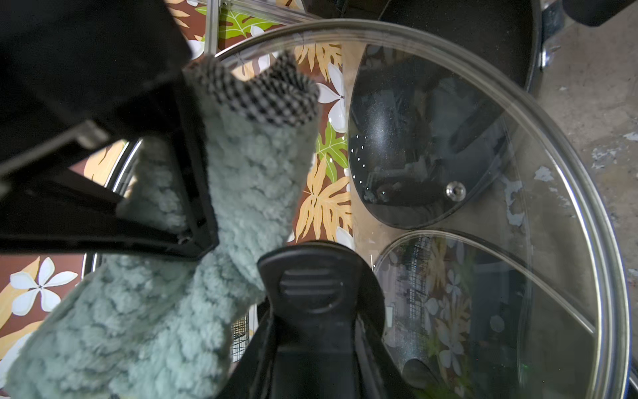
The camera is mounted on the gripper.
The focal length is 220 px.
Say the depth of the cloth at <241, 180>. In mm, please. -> around 69 millimeters
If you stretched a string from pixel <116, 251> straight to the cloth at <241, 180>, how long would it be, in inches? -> around 1.9 inches
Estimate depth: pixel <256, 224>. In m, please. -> around 0.078 meters
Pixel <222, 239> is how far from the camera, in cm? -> around 9.0 centimeters
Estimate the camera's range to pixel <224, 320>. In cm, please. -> around 8.2 centimeters
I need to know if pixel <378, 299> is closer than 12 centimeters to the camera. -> yes
